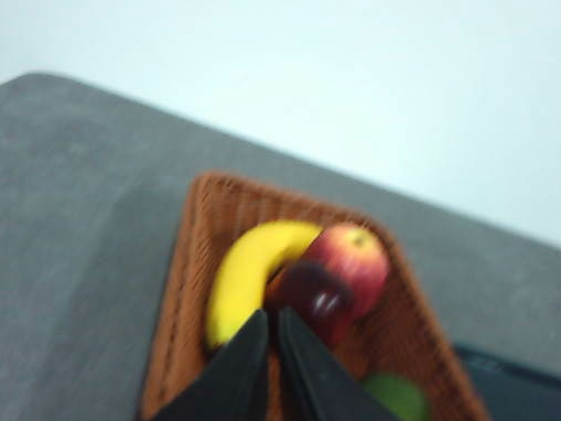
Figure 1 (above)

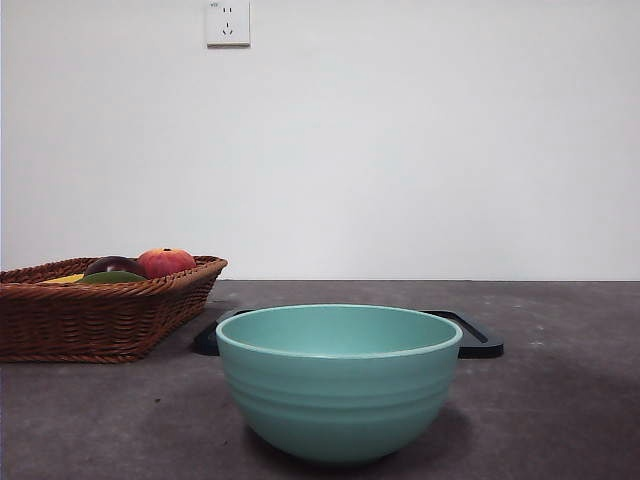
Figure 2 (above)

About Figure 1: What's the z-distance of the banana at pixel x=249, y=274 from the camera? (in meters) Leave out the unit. 0.362
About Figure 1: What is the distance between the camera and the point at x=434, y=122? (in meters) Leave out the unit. 0.762
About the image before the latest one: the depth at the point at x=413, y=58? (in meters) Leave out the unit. 0.712
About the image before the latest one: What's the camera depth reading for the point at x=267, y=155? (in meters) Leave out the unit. 0.748
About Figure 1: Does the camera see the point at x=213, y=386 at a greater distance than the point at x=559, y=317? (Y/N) N
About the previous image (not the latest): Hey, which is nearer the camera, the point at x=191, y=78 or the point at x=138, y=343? point at x=138, y=343
